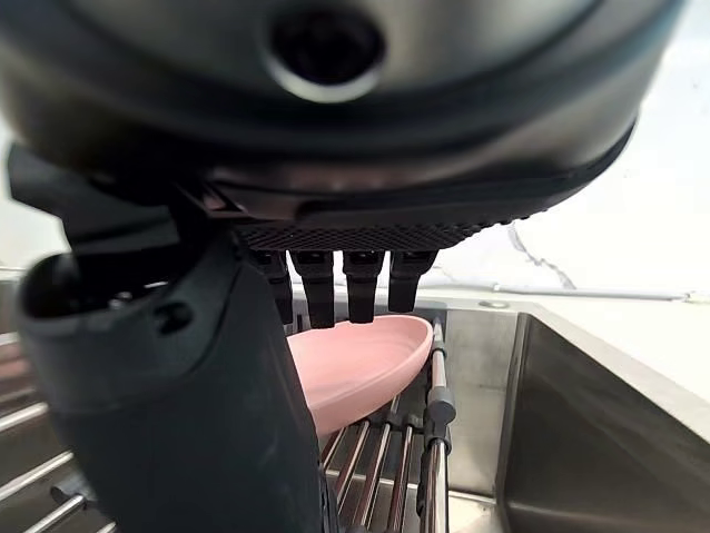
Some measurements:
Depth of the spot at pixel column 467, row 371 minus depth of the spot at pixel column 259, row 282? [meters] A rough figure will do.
With the spot at pixel column 259, row 282 set to zero depth, the spot at pixel column 467, row 371 sits at 0.25m.

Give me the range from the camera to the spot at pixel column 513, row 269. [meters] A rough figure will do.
The spot at pixel column 513, row 269 lies at roughly 0.44m from the camera.

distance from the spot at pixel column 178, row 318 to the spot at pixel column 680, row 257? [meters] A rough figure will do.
In the real scene, the spot at pixel column 178, row 318 and the spot at pixel column 680, row 257 are separated by 0.53m, point to point.

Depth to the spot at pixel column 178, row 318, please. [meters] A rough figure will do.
The range from the camera to the spot at pixel column 178, row 318 is 0.05m.

